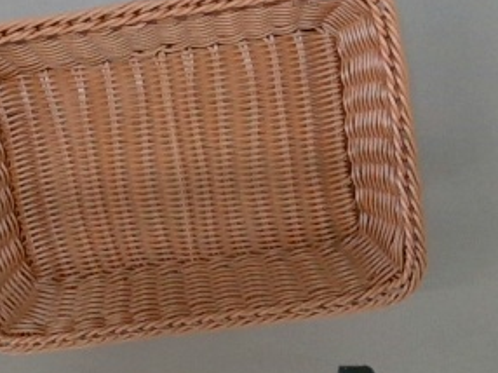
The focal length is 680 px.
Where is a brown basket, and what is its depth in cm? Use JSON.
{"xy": [180, 162], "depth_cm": 54.0}
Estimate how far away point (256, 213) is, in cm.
54.4
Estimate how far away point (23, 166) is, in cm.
54.5
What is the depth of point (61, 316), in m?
0.525
